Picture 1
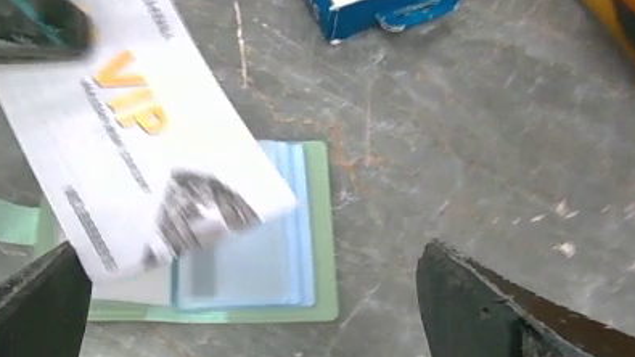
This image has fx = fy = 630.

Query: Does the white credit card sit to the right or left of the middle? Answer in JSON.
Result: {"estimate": "left"}
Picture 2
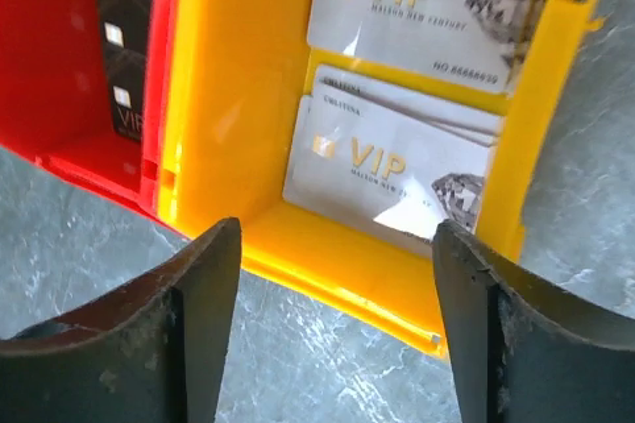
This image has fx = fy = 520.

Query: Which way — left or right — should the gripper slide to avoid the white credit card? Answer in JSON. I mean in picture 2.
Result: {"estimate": "left"}
